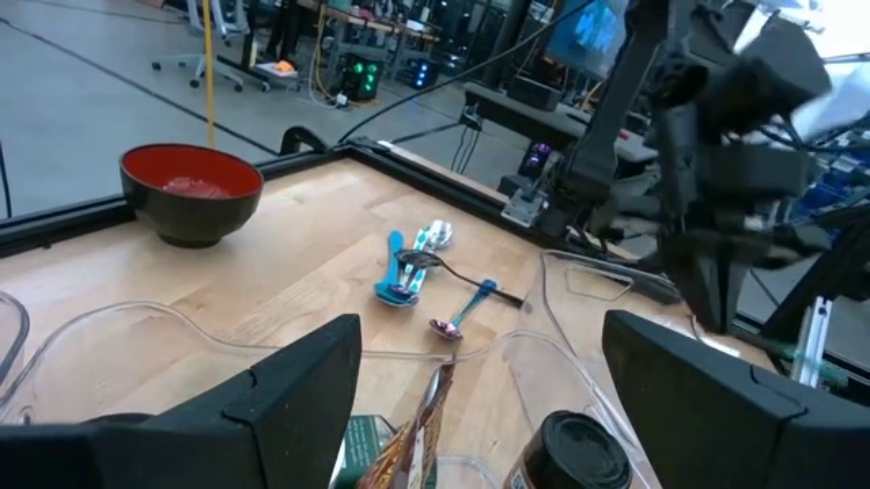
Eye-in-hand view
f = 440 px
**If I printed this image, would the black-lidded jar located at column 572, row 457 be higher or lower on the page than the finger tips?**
lower

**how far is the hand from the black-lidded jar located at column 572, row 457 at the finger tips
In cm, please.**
12.3cm

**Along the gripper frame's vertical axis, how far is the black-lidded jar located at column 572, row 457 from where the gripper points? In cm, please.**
9.8cm down

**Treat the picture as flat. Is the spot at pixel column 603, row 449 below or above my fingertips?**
below

